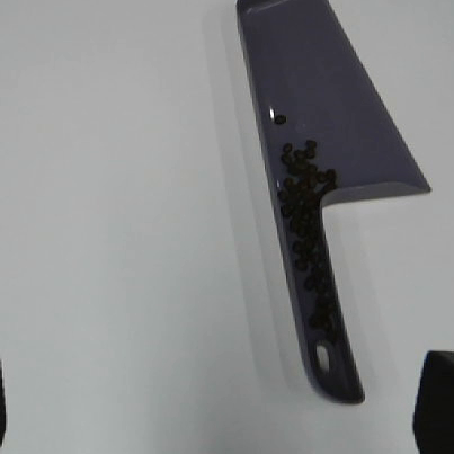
Is the coffee beans at pixel [306, 216] positioned to the left or right of the gripper in this frame? Tell me briefly. Compared with the jaws, the coffee beans at pixel [306, 216] is off to the right.
